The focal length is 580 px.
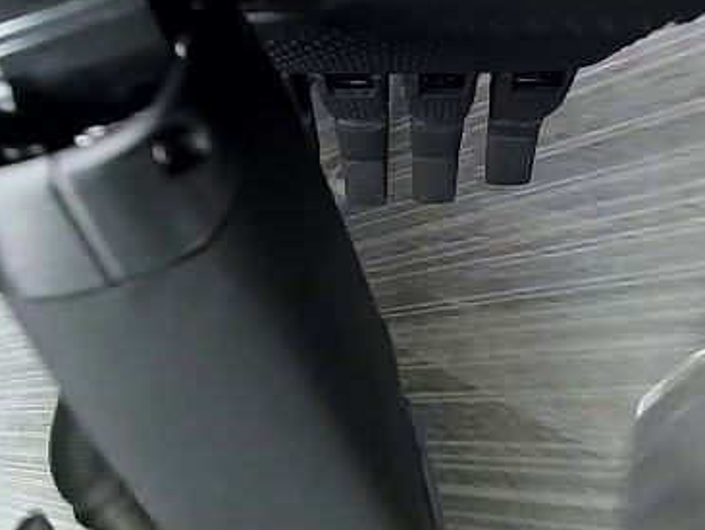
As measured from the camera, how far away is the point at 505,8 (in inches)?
2.29

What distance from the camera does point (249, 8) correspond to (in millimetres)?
61

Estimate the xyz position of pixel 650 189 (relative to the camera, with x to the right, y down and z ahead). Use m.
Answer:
(0.319, -0.081, 0.594)

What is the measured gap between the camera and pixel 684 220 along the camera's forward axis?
0.571m

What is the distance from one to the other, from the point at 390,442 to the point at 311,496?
0.45 inches

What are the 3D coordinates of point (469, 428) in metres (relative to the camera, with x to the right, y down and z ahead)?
(0.150, 0.211, 0.753)

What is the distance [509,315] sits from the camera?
0.714 meters

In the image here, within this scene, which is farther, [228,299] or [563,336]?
[563,336]

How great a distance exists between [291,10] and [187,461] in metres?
0.049

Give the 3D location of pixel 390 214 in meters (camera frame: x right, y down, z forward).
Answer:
(0.055, -0.075, 0.851)

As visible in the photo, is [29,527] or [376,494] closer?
[376,494]

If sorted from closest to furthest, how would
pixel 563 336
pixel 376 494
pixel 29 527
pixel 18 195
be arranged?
pixel 18 195, pixel 376 494, pixel 29 527, pixel 563 336

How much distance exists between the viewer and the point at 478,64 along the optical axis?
0.080m

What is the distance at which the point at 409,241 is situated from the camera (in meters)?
0.826

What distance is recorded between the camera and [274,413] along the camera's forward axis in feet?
0.207

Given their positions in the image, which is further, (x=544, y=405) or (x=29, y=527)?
(x=544, y=405)

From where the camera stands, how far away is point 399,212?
839 mm

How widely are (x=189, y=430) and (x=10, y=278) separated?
2.2 centimetres

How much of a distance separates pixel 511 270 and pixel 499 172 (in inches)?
22.63

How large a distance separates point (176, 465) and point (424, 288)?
74.9 cm

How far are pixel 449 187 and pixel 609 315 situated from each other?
0.524m

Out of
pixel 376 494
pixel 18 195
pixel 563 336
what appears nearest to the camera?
pixel 18 195

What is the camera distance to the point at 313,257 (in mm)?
62
